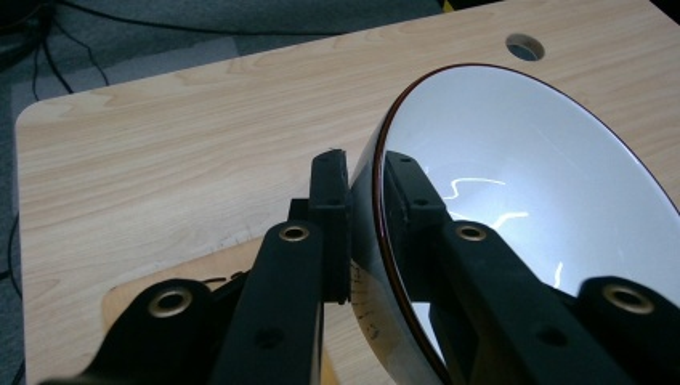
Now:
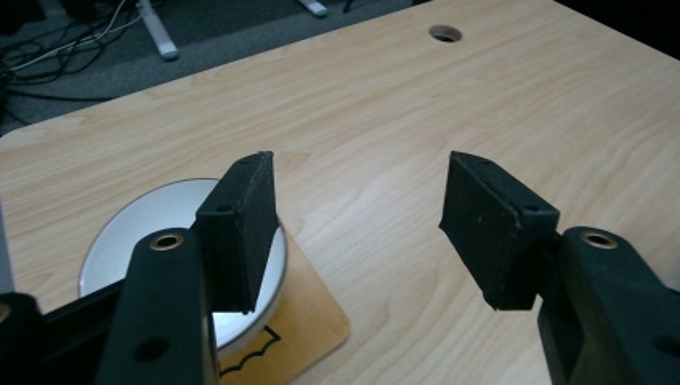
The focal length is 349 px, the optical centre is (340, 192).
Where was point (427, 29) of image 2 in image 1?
[504, 38]
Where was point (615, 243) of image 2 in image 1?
on the gripper
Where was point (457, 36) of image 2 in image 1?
[539, 52]
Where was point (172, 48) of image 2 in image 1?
out of view
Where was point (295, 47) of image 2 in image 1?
[349, 39]
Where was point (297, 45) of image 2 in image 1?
[351, 37]
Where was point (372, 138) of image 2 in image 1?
hidden
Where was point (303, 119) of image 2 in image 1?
[341, 138]
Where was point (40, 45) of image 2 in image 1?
out of view
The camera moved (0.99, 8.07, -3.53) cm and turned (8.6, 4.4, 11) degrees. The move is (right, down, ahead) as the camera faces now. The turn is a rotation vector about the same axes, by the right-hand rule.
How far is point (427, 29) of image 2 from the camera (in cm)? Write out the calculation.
Match in image 1: (504, 38)
Lens distortion: small
Without the rotation = (504, 38) rotated by (-8.6, -4.4, -11) degrees = (440, 77)
Shift in y = 77 - 29 = 48 px
Pixels from centre = 77 - 192 = -115 px
Depth = (focal length * move down - pixels from centre * move ahead) / shift = (349 * 8.07 - (-115) * (-3.53)) / 48 = (2816.43 - 405.95) / 48 = 2410.48 / 48 = 50.2 cm
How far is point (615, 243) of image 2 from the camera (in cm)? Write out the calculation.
Match in image 1: it moves with the camera, so can't triangulate
Depth: about 7.0 cm
